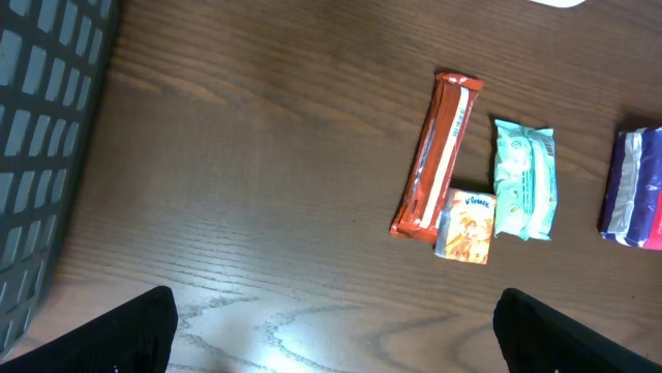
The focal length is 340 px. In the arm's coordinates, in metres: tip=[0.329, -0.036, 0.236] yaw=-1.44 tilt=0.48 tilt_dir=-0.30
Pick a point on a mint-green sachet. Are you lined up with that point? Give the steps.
Mint-green sachet: at (524, 169)
Spot straight below the gripper: (278, 215)
Gap right in the picture ≈ 0.247 m
Gap up in the picture ≈ 0.049 m
Picture right, in the arm's axes = (cos(yaw), sin(yaw)) = (cos(-1.44), sin(-1.44)) = (0.130, -0.991)
Picture up, in the arm's axes = (-sin(yaw), cos(yaw)) = (0.991, 0.130)
Move = gap right · picture right + gap up · picture up = 0.247 · (0.130, -0.991) + 0.049 · (0.991, 0.130) = (0.081, -0.238) m
Goal = tip + move = (0.329, -0.036) + (0.081, -0.238) = (0.410, -0.274) m
Length of the move = √(0.081² + (-0.238)²) = 0.251 m
Lined up (within 0.02 m)? 0.251 ≥ 0.02, so no
